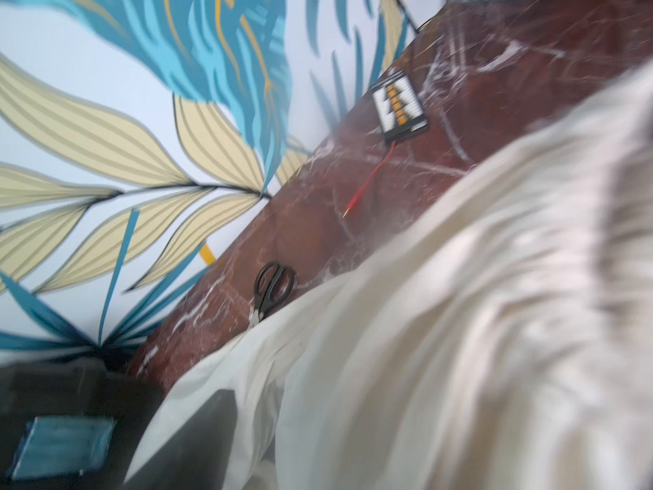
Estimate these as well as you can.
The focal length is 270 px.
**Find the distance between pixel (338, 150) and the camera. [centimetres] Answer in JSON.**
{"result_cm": 48.9}

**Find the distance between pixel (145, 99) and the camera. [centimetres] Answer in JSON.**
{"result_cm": 36.3}

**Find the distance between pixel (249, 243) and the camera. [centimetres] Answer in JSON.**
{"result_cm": 48.5}

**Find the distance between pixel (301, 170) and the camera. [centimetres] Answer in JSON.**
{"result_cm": 51.1}

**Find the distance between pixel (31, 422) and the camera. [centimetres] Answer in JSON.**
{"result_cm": 28.1}

